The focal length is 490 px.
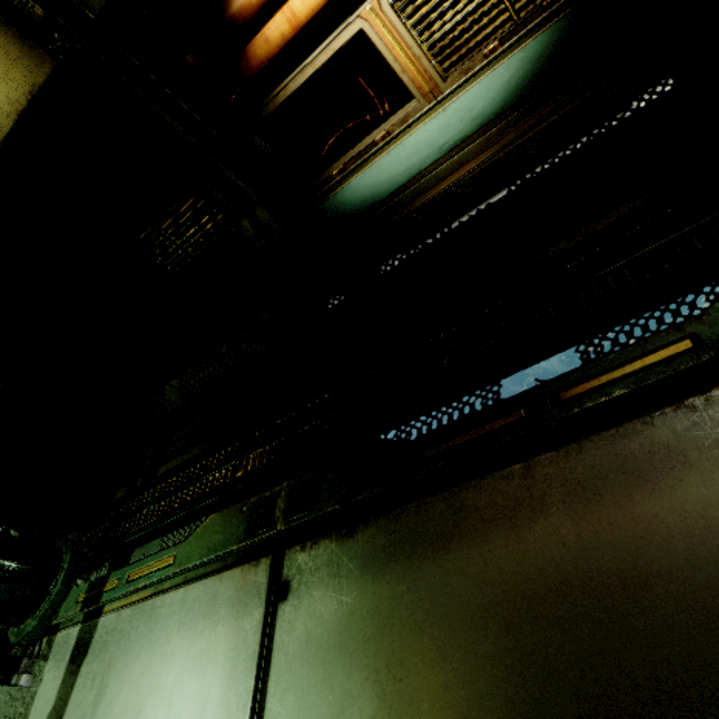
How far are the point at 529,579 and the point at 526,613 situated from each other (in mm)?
118

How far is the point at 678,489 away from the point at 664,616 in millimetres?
419

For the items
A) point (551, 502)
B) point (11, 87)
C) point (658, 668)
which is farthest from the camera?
point (11, 87)

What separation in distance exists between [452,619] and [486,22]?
153 inches

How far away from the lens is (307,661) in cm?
255

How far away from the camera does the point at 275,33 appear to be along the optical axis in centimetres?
355

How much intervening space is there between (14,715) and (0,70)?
193 inches

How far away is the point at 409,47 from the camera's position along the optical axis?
3.48 m

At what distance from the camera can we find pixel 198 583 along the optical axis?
3.52 m

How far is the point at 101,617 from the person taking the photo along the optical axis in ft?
13.7

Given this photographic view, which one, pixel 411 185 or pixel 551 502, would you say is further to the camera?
pixel 411 185

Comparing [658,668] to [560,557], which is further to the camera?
[560,557]

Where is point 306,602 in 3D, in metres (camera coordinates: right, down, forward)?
(-0.26, 1.26, 2.75)

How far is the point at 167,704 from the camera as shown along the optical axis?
123 inches

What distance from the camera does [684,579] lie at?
162 cm

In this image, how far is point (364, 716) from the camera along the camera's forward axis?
2.20 metres

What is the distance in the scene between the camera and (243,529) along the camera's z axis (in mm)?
3398

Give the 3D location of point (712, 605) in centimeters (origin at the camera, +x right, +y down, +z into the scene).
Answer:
(111, 77, 154)

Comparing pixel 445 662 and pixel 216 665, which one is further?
pixel 216 665

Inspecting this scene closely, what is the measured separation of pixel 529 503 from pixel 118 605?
346 cm

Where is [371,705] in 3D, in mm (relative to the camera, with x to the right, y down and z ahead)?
(65, 1440, 2204)

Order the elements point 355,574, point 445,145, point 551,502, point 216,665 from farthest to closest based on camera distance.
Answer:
point 445,145, point 216,665, point 355,574, point 551,502

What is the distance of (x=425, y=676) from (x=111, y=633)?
2.86 m
